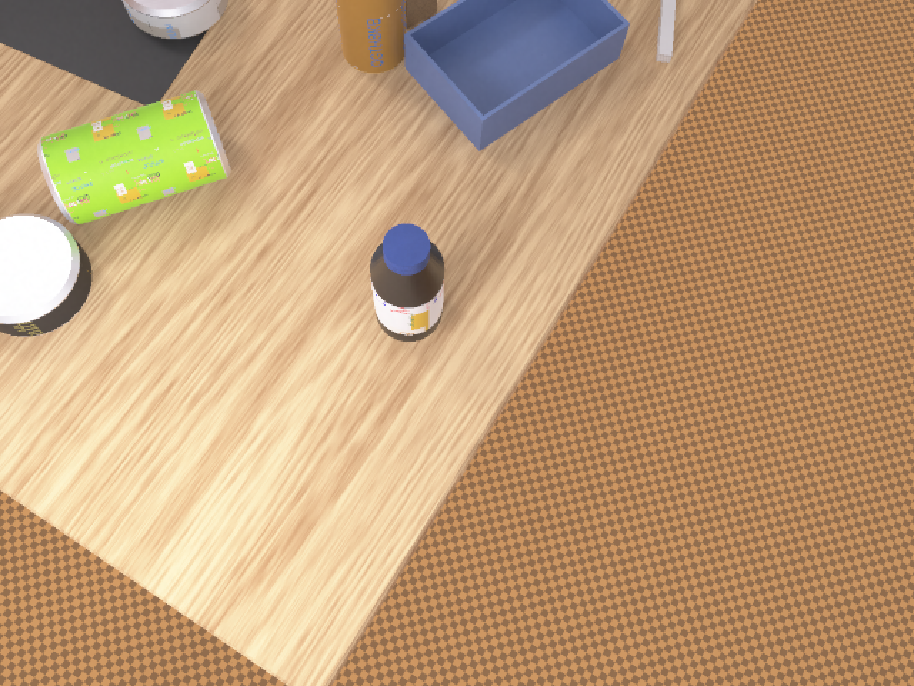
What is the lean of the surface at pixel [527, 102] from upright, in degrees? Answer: roughly 0 degrees
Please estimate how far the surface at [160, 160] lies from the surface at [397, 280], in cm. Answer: roughly 20.4 centimetres
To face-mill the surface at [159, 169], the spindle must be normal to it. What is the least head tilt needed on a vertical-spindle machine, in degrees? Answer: roughly 56 degrees
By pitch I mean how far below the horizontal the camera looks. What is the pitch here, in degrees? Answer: roughly 70 degrees
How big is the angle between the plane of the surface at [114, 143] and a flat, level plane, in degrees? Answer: roughly 10 degrees
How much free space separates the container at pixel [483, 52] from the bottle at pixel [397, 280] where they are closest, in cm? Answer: roughly 12.1 centimetres
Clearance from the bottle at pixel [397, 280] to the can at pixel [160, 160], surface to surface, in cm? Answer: roughly 14.2 centimetres
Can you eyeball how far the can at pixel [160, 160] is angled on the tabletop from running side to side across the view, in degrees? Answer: roughly 22 degrees
